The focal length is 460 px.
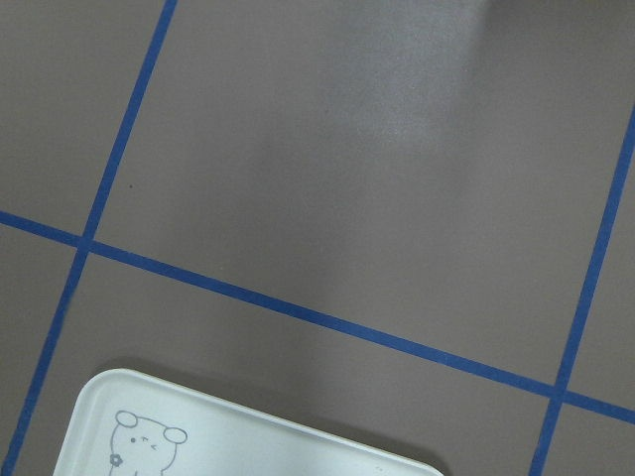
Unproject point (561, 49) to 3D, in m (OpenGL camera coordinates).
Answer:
(0.202, 0.156, -0.379)

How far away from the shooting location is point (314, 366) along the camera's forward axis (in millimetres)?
369

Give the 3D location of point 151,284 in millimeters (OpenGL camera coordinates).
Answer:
(-137, -39, -376)

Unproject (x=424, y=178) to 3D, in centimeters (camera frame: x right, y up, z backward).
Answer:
(8.7, 4.8, -37.6)

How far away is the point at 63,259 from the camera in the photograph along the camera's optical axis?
0.38 metres

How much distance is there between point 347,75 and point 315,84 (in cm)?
2.8

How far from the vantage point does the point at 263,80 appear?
0.38 meters

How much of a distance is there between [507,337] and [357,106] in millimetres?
224

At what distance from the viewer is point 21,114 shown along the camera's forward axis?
38.6 centimetres

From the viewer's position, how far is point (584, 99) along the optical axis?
1.233ft

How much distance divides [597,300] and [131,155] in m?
0.40

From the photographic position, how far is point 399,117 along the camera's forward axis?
37.9 centimetres

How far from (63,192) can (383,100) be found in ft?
0.91

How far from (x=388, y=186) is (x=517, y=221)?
4.26 inches

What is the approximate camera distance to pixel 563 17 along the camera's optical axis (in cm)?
38.0

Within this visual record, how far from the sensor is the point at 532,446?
36.2 cm

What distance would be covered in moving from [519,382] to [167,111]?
363 millimetres

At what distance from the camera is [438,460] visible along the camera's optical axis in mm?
363
